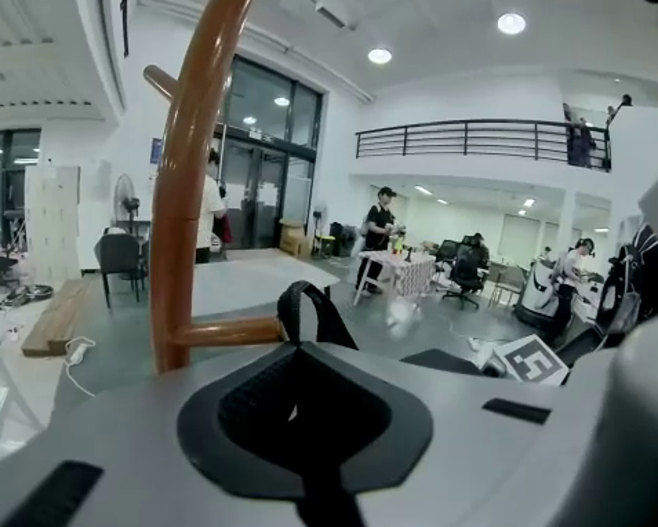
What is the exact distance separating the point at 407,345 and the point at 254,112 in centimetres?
526.7

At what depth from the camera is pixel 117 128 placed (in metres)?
1.921

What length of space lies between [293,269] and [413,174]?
4.673 meters

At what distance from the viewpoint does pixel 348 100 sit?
17.001 ft

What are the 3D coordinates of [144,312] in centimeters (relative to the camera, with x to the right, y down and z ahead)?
(-189.2, 57.6, 166.2)

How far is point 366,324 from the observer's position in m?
2.490

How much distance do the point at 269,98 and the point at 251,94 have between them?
0.484m

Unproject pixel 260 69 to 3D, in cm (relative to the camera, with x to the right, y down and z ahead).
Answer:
(-146.9, -458.2, 351.7)

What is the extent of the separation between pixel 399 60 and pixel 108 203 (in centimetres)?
688.0

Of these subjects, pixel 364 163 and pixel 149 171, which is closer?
pixel 149 171

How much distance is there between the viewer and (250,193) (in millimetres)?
4356

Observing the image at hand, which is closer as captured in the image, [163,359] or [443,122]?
[163,359]

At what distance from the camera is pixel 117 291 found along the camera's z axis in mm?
1791

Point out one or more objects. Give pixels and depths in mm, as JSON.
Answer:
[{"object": "coat rack", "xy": [185, 202], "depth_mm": 108}]

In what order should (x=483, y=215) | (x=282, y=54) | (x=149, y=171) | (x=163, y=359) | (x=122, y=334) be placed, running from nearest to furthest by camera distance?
(x=163, y=359), (x=122, y=334), (x=149, y=171), (x=282, y=54), (x=483, y=215)

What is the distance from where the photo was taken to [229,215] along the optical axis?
4.159 meters

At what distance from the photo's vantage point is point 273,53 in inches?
127.59

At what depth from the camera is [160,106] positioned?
2284 mm
